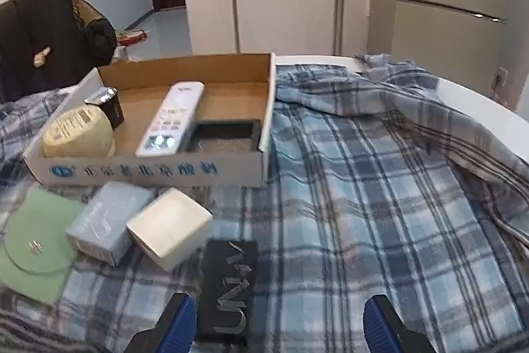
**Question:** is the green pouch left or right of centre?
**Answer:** left

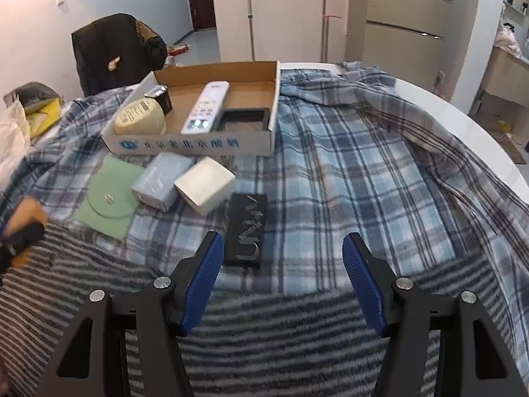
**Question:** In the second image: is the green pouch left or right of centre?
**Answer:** left

